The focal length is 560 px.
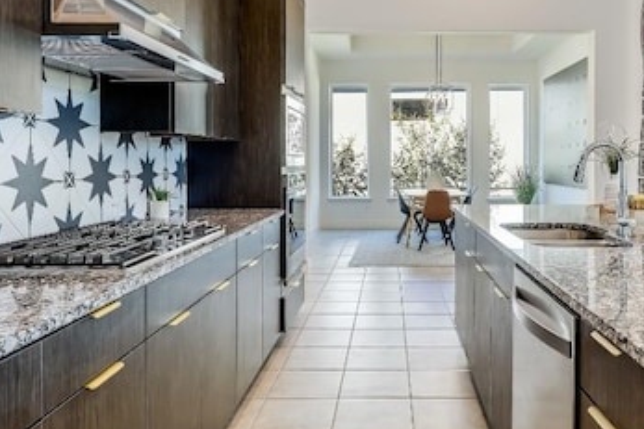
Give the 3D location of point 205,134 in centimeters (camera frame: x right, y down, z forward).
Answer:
(-61, -44, 308)

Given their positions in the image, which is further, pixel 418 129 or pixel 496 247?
pixel 418 129

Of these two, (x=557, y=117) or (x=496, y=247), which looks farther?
(x=557, y=117)

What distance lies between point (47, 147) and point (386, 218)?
7717 millimetres

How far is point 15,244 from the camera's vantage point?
2041 mm

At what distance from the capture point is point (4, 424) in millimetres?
1172

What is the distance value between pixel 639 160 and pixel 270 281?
4.20 m

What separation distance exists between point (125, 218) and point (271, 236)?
84cm

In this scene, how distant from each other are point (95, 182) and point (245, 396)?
131 cm

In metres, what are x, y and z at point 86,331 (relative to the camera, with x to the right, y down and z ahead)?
(-0.54, 0.26, 1.43)

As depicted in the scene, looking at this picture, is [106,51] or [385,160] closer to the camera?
[106,51]

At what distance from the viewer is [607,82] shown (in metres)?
5.46

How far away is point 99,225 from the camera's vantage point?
264 cm

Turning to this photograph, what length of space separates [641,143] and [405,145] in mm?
4700

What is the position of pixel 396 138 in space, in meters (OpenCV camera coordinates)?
(1.33, -1.35, 9.61)

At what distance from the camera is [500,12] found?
538 cm

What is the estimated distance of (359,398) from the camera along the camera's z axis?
118 inches

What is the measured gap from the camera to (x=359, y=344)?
382 centimetres

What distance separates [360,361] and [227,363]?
119 centimetres

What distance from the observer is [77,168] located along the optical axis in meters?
2.53

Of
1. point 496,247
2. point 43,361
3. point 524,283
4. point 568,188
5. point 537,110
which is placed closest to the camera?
point 43,361

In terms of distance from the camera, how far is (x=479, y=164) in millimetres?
9448

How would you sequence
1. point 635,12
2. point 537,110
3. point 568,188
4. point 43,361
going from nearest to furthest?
1. point 43,361
2. point 635,12
3. point 568,188
4. point 537,110
